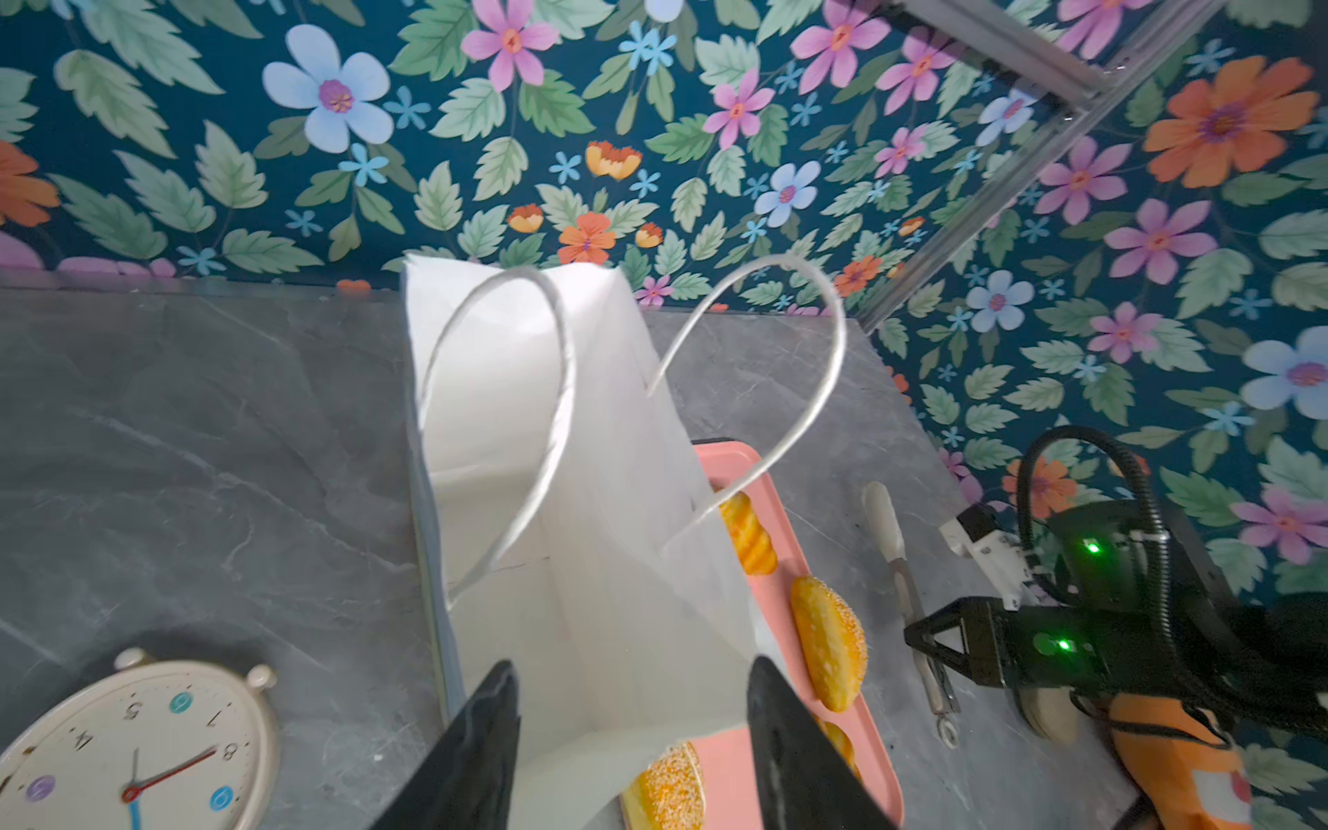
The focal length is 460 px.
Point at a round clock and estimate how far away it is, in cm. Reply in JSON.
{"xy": [154, 753], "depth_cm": 26.4}
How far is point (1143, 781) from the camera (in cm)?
53.6
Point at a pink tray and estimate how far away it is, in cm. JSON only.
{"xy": [726, 459], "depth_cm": 56.9}
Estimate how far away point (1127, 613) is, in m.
0.316
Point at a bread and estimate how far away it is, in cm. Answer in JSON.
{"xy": [832, 638], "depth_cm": 43.8}
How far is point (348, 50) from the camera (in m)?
0.355
